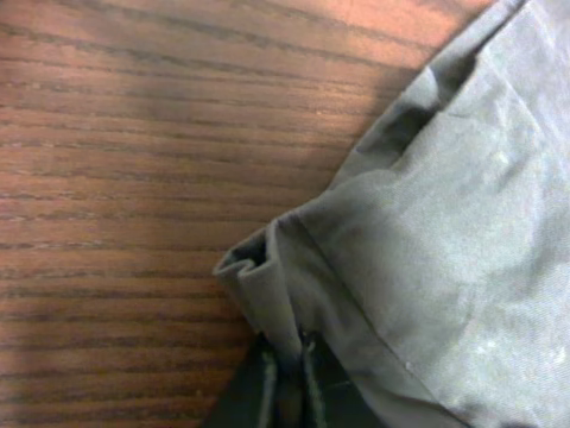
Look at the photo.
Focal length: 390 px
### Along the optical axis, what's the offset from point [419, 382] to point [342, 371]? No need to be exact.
-35 mm

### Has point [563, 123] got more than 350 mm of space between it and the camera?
no

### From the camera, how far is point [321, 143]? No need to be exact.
118 mm

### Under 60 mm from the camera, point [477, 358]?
no

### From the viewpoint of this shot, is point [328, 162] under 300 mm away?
yes

